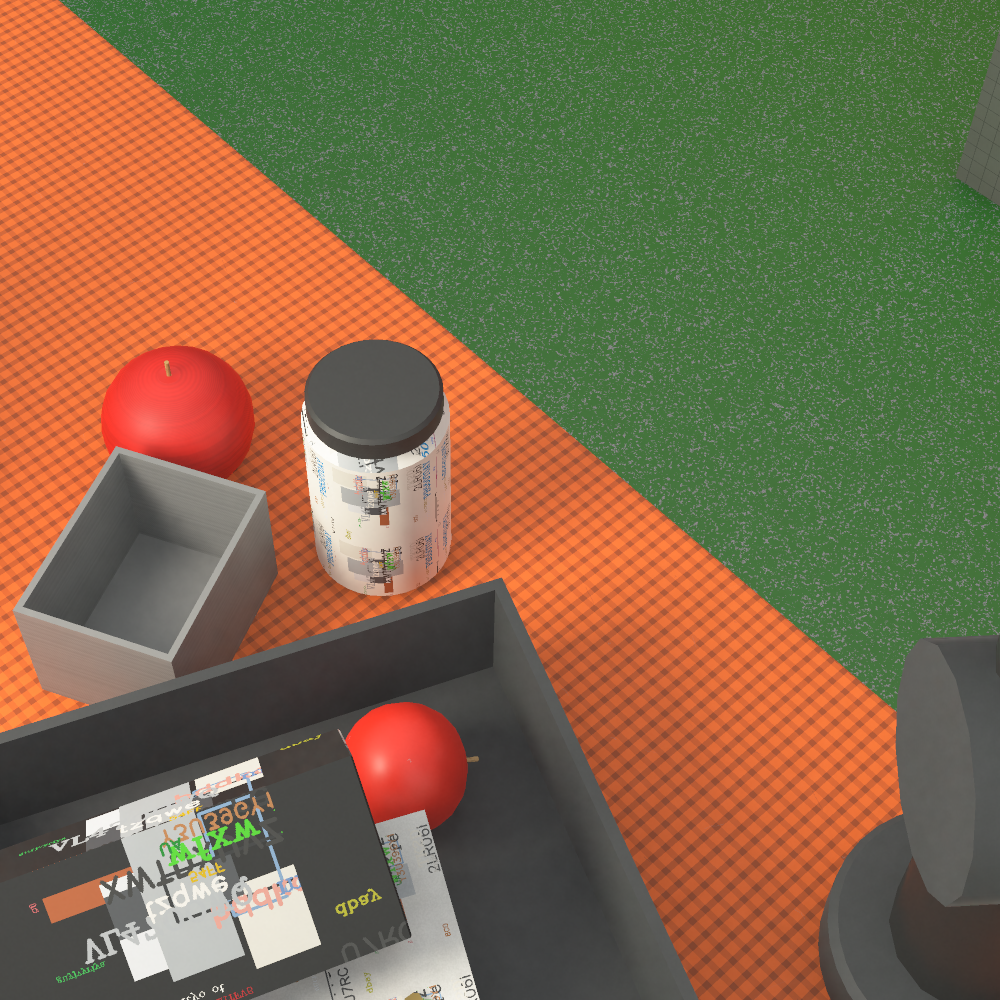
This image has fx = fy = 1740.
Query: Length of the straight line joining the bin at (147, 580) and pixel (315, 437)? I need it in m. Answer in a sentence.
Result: The vector from the bin at (147, 580) to pixel (315, 437) has a length of 0.151 meters.
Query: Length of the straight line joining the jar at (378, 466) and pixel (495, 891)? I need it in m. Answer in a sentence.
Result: The vector from the jar at (378, 466) to pixel (495, 891) has a length of 0.214 meters.
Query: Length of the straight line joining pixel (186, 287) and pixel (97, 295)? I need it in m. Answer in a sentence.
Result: The vector from pixel (186, 287) to pixel (97, 295) has a length of 0.055 meters.
